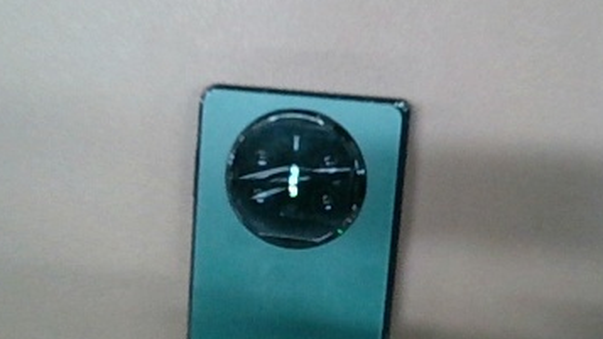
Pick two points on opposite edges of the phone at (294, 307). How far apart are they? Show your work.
Real span ≈ 7.0 cm
Edge pixels: (189, 299), (389, 315)
Apparent span = √((389 - 189)² + (315 - 299)²) = 201 px
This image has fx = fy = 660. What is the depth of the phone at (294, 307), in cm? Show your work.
Depth = focal length · real span / apparent span = 660 · 7.0 / 201 = 23.0 cm
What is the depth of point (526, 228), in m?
0.222
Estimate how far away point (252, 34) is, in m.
0.229
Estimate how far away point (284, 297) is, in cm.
22.4
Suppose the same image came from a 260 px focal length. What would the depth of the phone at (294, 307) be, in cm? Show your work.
Depth = focal length · real span / apparent span = 260 · 7.0 / 201 = 9.1 cm
